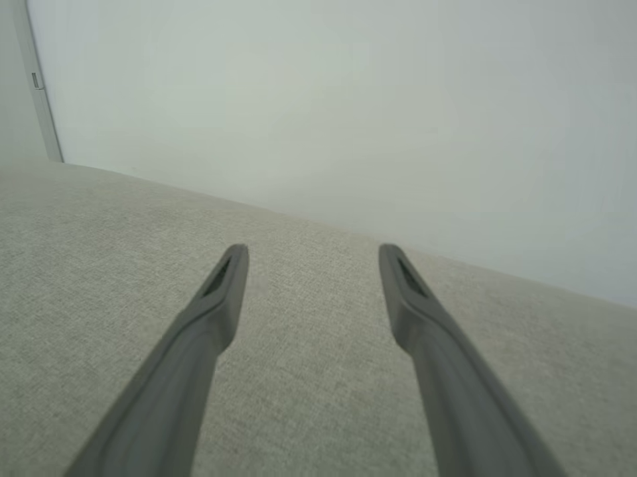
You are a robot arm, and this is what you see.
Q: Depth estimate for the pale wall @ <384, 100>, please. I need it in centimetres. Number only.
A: 44.3
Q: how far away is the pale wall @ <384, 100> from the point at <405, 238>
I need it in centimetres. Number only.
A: 20.5
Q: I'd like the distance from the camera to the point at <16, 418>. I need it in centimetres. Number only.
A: 12.1
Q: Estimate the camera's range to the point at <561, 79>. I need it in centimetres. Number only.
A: 35.8
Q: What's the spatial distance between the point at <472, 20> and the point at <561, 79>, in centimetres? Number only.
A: 12.2
